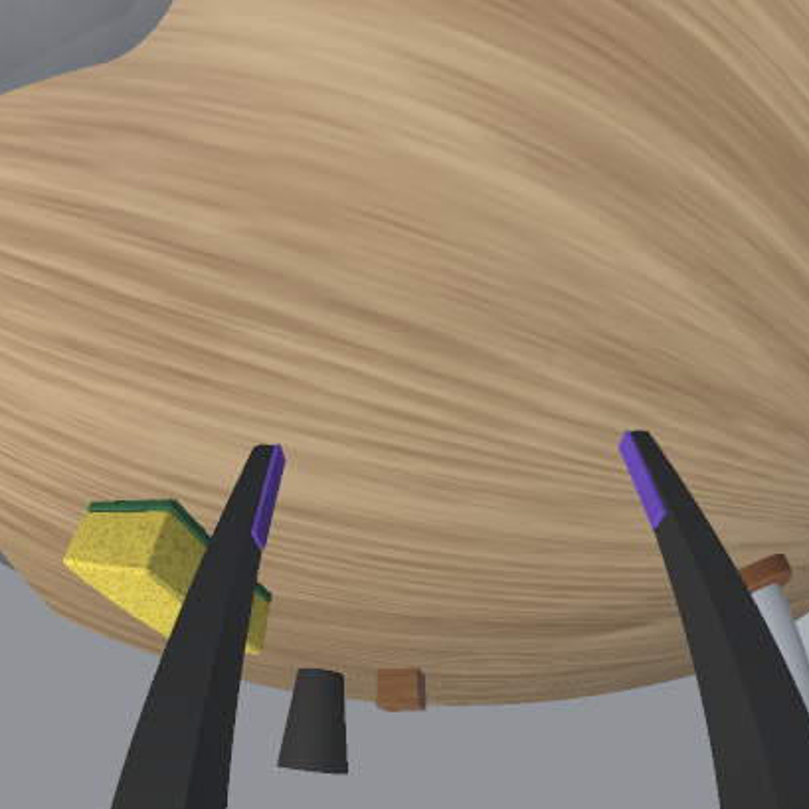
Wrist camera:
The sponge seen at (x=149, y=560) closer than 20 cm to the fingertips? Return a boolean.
true

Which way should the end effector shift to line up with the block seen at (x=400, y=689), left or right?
left

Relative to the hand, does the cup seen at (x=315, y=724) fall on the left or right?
left

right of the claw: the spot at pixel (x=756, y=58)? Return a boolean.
true

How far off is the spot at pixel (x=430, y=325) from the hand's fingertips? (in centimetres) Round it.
3 cm

